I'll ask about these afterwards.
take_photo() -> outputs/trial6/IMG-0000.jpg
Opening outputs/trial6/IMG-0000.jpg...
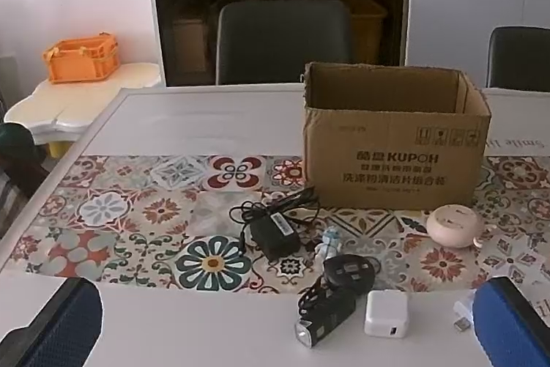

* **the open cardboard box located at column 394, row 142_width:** 232 mm
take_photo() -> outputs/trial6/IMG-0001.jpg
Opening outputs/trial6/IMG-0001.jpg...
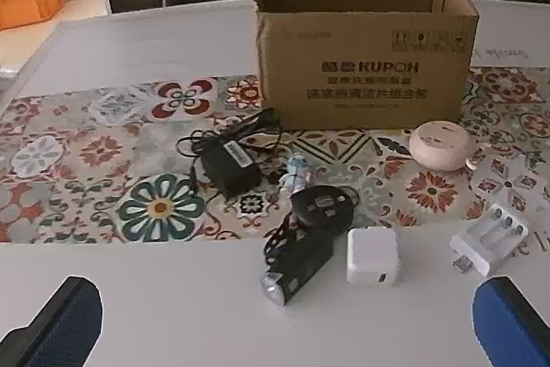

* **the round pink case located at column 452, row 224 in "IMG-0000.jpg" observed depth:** 521 mm
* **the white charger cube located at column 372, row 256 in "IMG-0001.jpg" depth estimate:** 354 mm
